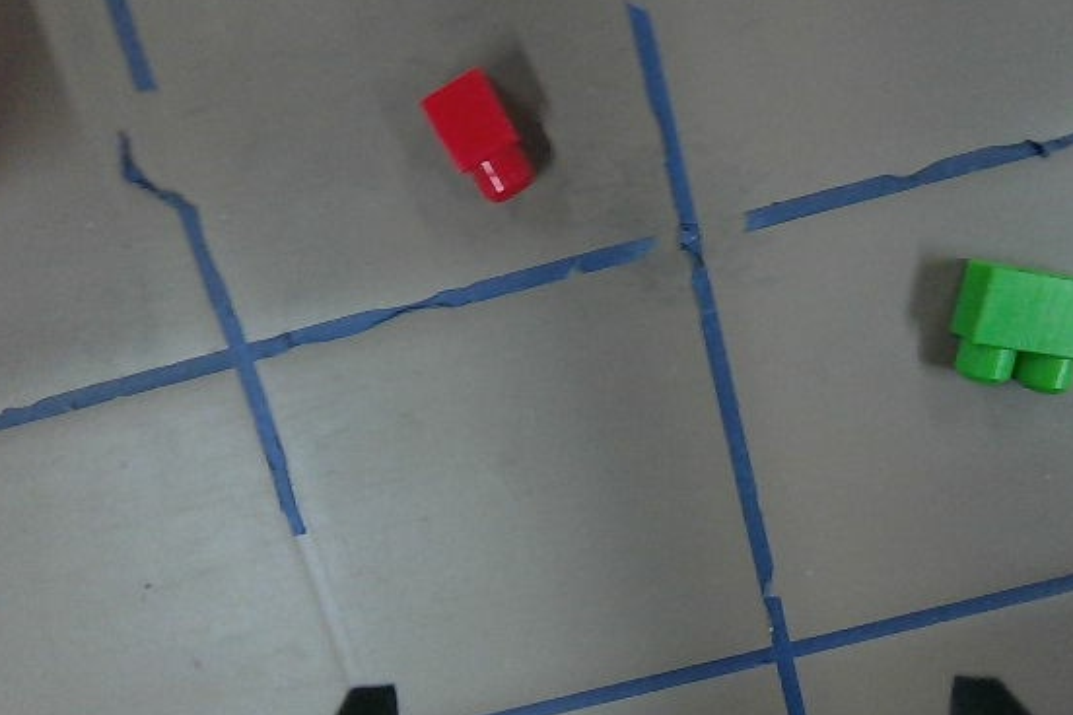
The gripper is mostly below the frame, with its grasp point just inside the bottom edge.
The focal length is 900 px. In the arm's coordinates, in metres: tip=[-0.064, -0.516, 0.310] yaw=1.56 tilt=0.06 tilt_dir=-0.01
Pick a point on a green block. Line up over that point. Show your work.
Green block: pixel (1023, 323)
Spot straight below the gripper: (626, 382)
Error right in the image ~ 0.189 m
Error up in the image ~ 0.030 m
Image right, in the arm's axes = (cos(yaw), sin(yaw)) = (cos(1.56), sin(1.56)) = (0.011, 1.000)
Image up, in the arm's axes = (-sin(yaw), cos(yaw)) = (-1.000, 0.011)
Move = error right * image right + error up * image up = 0.189 * (0.011, 1.000) + 0.030 * (-1.000, 0.011) = (-0.028, 0.189) m
Goal = tip + move = (-0.064, -0.516) + (-0.028, 0.189) = (-0.092, -0.327) m
Length of the move = sqrt((-0.028)**2 + 0.189**2) = 0.191 m
Lined up before moving (within 0.02 m)? 0.191 >= 0.02, so no
